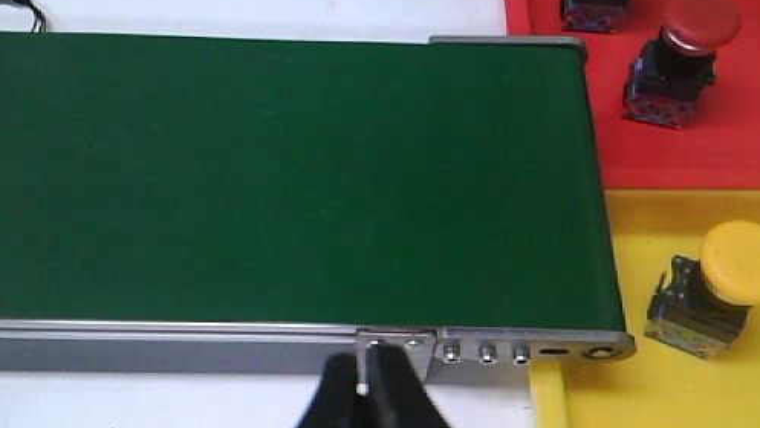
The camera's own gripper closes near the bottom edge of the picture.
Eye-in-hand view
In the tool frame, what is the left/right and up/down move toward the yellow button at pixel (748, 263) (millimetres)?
156 mm right, then 59 mm down
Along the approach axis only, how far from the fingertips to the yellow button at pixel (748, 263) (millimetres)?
Approx. 179 mm
